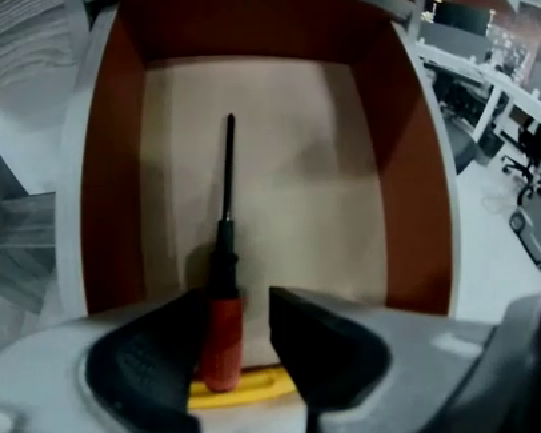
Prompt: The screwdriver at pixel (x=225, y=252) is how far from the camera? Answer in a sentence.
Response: The z-distance from the camera to the screwdriver at pixel (x=225, y=252) is 11.7 cm.

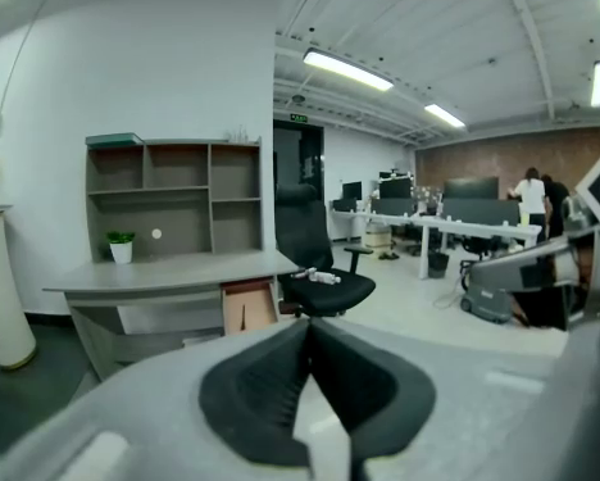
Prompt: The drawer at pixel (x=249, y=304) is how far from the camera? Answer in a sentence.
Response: The z-distance from the camera to the drawer at pixel (x=249, y=304) is 72.7 cm.

